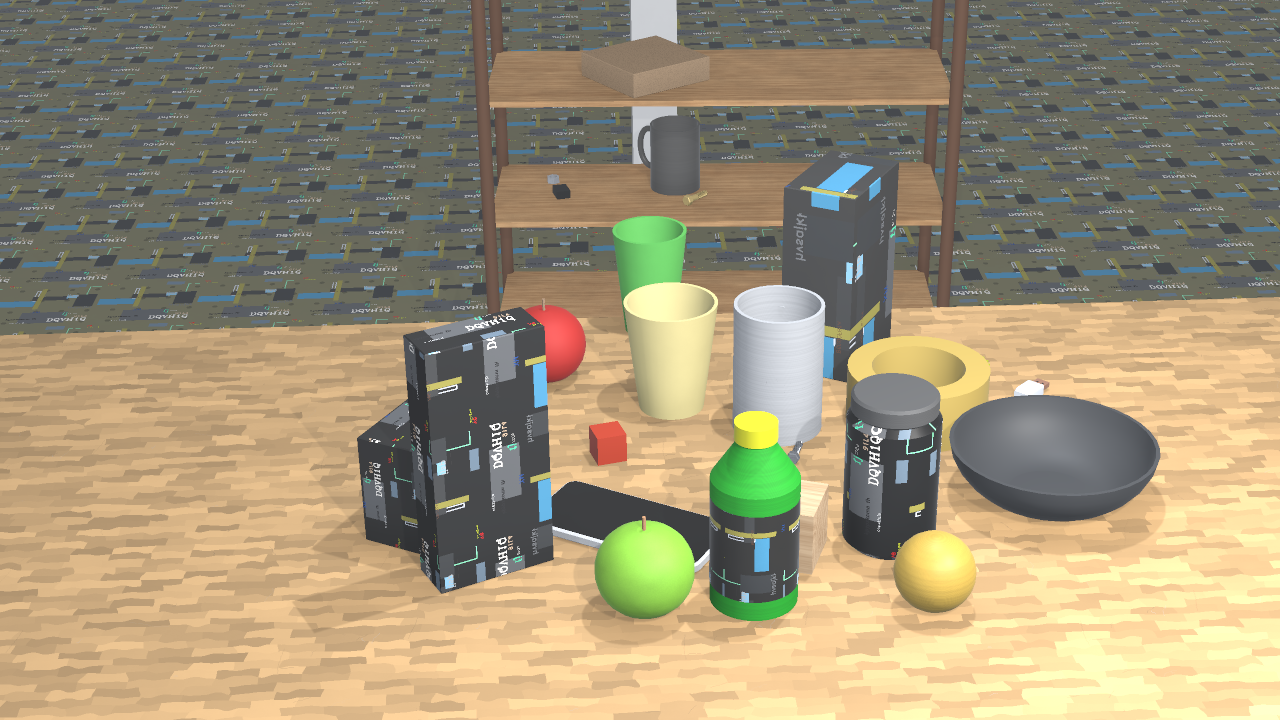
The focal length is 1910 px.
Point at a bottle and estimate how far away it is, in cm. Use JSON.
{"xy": [754, 523], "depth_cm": 128.4}
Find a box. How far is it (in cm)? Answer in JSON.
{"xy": [480, 447], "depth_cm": 132.1}
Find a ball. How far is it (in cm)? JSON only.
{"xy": [935, 571], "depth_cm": 129.2}
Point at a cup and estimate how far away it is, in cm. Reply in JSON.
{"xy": [671, 346], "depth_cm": 154.2}
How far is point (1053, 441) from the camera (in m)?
1.508
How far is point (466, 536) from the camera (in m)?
1.344
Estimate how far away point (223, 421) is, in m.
1.590
